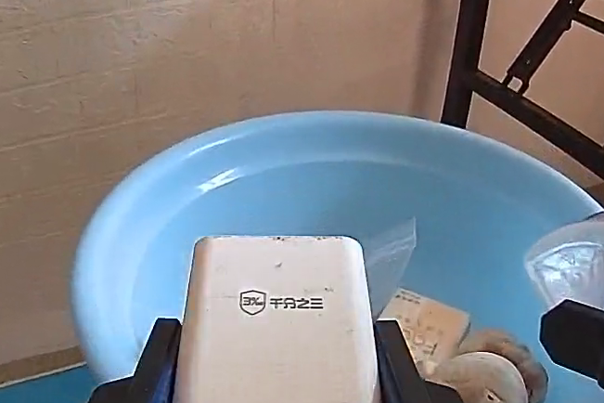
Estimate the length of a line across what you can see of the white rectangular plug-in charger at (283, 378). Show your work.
Real size ≈ 3.7 cm
Opposite edges: (175, 378), (378, 378)
Apparent size = 378 - 175 = 203 px
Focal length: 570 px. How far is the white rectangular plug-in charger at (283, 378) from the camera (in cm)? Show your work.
Distance = focal length × real size / apparent size = 570 × 3.7 / 203 = 10.4 cm
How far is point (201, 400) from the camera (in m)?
0.09
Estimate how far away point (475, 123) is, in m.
1.01
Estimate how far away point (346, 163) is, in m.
0.34
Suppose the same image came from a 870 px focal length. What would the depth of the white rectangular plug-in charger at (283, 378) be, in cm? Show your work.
Distance = focal length × real size / apparent size = 870 × 3.7 / 203 = 15.9 cm
